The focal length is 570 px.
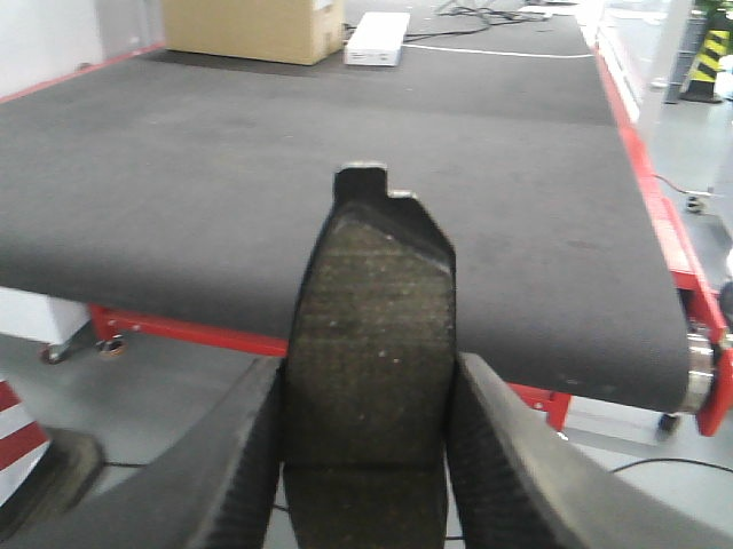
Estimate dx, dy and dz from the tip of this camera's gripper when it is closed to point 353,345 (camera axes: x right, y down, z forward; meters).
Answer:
(-0.002, -0.012, -0.003)

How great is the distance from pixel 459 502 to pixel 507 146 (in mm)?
977

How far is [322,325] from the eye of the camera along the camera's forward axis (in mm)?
117

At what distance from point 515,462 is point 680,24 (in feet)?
3.767

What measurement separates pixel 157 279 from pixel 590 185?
644 millimetres

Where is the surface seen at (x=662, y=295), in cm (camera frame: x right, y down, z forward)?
(33.1, 4.2, 63.2)

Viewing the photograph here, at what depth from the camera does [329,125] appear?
3.645 ft

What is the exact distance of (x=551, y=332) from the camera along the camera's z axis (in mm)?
595

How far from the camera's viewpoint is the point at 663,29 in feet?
3.425

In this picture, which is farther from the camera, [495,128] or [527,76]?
[527,76]

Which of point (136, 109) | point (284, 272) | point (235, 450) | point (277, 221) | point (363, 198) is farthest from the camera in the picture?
point (136, 109)

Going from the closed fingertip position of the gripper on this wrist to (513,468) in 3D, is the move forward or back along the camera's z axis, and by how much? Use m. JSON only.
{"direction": "back", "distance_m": 0.043}

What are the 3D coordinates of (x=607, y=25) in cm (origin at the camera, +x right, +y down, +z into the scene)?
(74.0, -70.7, 173.3)

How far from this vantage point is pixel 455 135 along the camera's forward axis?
1072mm

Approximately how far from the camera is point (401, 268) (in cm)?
11.8

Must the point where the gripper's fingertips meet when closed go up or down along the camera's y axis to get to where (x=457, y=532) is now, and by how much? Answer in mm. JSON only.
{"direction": "down", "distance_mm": 68}

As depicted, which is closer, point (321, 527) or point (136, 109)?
point (321, 527)

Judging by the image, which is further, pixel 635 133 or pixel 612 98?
pixel 612 98

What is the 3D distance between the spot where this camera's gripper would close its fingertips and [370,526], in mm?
43

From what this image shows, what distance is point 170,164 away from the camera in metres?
0.929

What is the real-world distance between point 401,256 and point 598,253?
654 mm

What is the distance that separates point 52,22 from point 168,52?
1.014ft

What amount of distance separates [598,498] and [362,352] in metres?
0.057

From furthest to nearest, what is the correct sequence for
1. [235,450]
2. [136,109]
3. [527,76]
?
[527,76], [136,109], [235,450]

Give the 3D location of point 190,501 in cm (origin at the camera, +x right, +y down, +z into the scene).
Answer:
(-2.1, 2.9, 6.8)

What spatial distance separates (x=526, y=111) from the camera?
1.202 metres

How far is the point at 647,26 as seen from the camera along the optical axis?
1.222 metres
